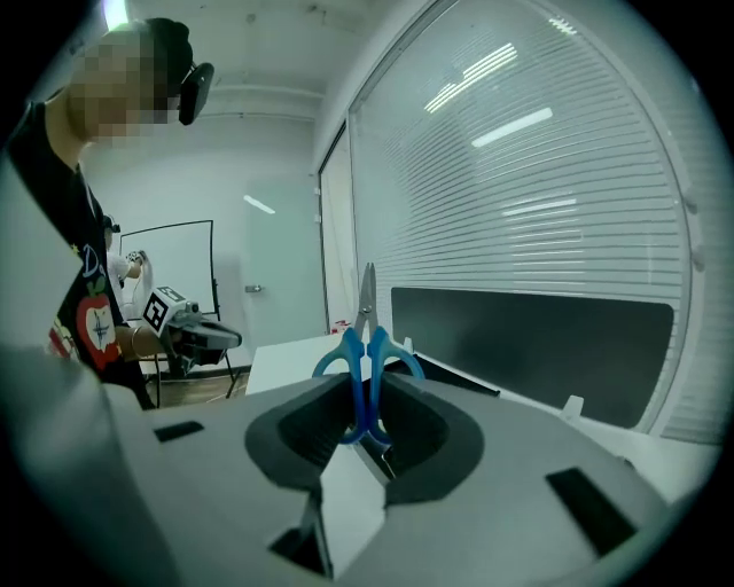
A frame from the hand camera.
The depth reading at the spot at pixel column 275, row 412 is 5.5 centimetres.
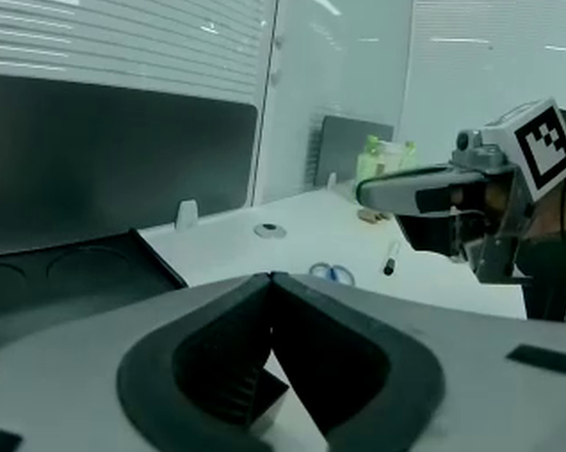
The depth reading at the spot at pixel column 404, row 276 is 47.1 centimetres.
